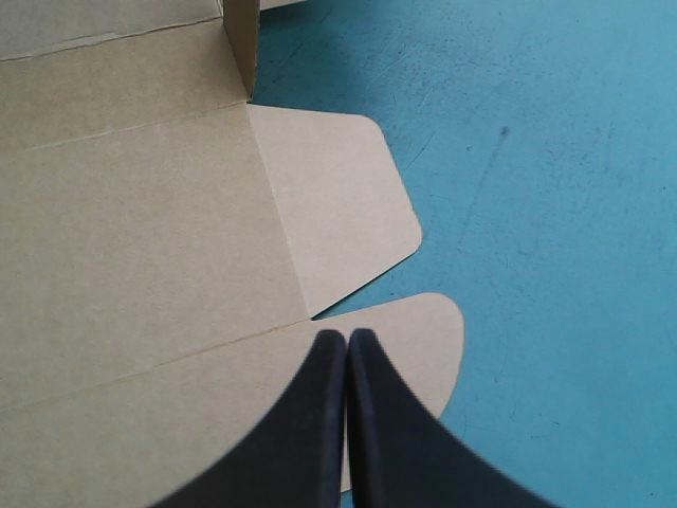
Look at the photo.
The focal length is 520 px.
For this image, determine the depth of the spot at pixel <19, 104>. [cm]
39.6 centimeters
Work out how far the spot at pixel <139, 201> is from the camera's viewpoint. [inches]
14.4 inches
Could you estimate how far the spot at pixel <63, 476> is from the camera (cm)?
28.5 centimeters
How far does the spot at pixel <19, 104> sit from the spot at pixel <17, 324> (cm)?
17.5 centimeters
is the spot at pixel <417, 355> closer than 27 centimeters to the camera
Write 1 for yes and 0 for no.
0
